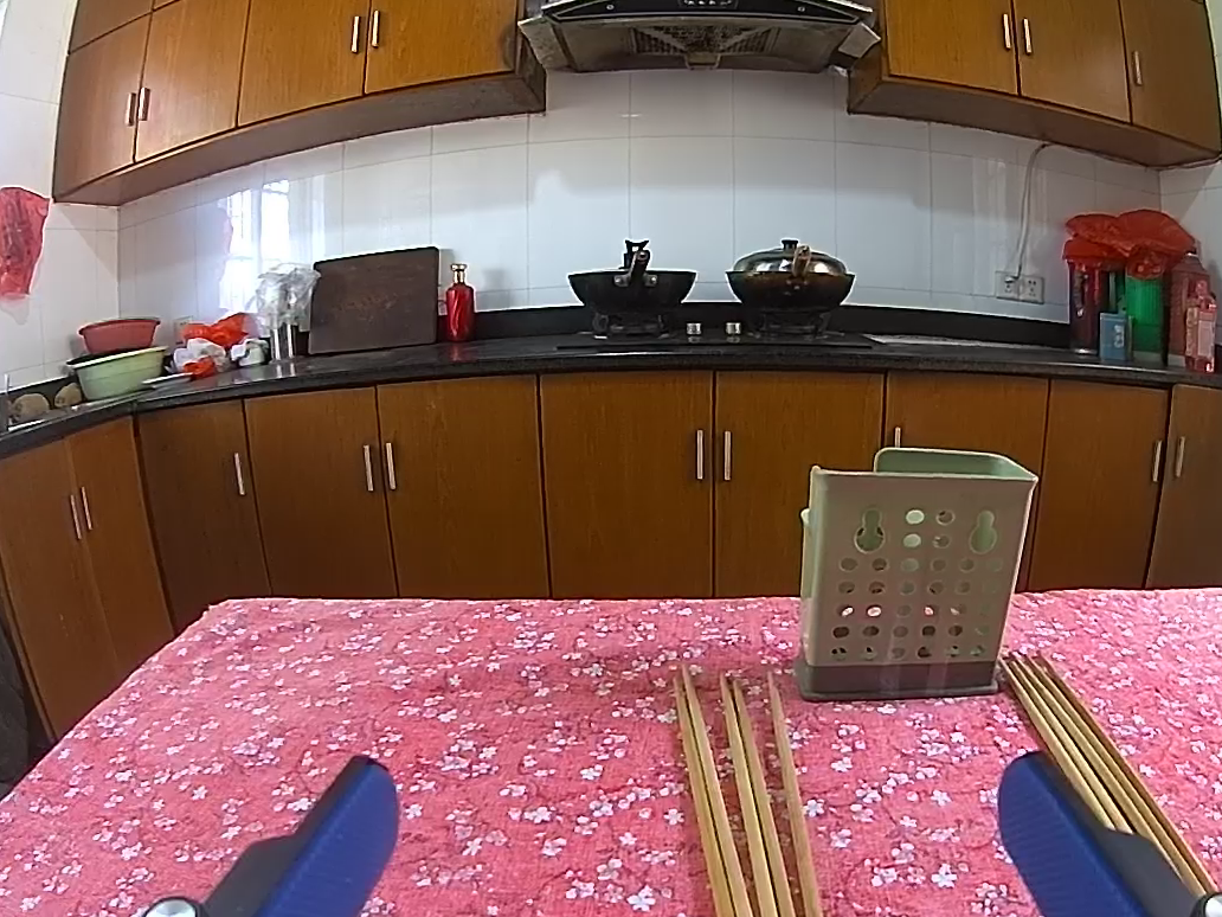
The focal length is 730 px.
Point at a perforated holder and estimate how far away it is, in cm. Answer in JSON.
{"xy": [913, 545], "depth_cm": 40.4}
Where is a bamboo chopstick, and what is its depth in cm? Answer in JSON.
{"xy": [695, 775], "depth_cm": 35.9}
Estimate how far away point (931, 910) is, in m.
0.269
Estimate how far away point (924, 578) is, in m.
0.412
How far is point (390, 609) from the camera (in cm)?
54.7
